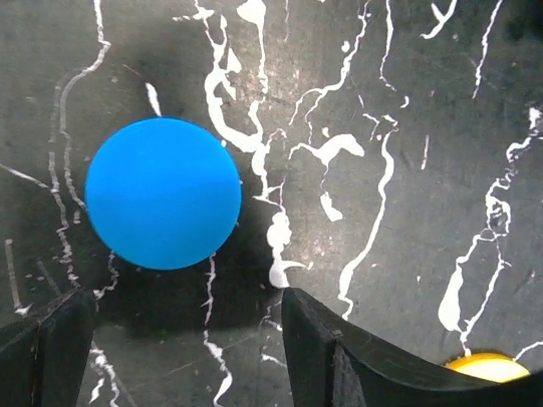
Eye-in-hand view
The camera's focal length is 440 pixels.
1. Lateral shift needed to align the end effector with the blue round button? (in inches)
left by 0.2 in
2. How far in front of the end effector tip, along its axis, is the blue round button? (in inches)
around 0.7 in
